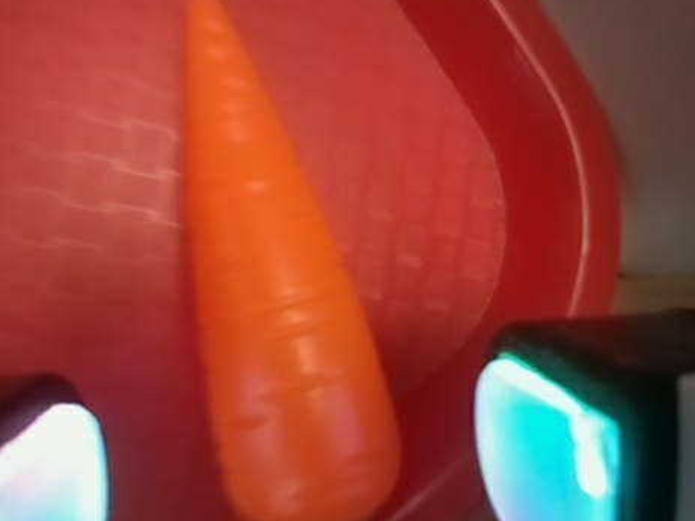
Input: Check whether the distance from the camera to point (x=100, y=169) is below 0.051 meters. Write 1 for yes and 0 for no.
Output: 0
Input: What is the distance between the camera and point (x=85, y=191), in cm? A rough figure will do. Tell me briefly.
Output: Point (x=85, y=191) has a depth from the camera of 9 centimeters.
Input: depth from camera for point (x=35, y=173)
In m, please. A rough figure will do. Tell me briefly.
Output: Along the camera's viewing axis, point (x=35, y=173) is 0.09 meters out.
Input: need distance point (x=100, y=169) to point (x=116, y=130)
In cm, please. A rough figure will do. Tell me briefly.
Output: The 3D distance between point (x=100, y=169) and point (x=116, y=130) comes to 1 centimeter.
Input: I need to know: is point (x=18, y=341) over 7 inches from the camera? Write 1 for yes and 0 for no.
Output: 0
